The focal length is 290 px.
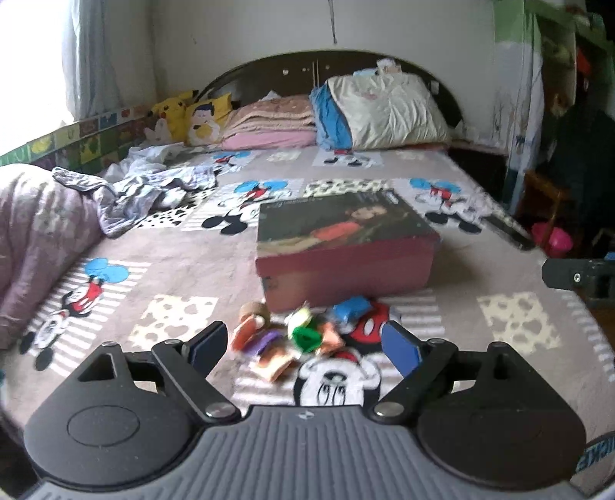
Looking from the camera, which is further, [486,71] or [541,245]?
[486,71]

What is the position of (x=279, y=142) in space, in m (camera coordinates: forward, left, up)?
(1.403, 0.132, 0.584)

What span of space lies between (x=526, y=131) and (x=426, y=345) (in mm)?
1937

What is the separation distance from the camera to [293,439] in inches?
2.00

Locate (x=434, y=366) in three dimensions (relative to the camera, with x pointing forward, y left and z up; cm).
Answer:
(7.8, -4.0, -3.4)

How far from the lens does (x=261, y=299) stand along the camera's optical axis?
0.487 meters

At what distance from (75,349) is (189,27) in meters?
2.221

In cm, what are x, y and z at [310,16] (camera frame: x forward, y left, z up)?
(143.1, -3.7, 160.6)

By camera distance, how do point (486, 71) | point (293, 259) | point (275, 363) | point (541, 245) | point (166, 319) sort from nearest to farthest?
point (275, 363)
point (293, 259)
point (166, 319)
point (541, 245)
point (486, 71)

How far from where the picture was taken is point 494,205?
75.9cm

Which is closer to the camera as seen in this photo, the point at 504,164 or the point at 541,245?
the point at 541,245

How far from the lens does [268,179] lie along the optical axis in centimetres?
100.2

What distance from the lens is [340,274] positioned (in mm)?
429

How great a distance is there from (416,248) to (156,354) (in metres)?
0.406

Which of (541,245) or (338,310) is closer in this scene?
(338,310)

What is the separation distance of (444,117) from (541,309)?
68.31 inches

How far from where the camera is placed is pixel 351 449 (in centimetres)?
4.8

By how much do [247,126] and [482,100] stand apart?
164.3cm

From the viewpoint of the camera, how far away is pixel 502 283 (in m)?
0.455

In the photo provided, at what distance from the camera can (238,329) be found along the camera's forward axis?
37.7 cm

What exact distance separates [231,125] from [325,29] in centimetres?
93.8

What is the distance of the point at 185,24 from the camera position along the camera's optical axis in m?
1.482

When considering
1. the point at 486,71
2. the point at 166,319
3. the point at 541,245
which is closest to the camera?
the point at 166,319
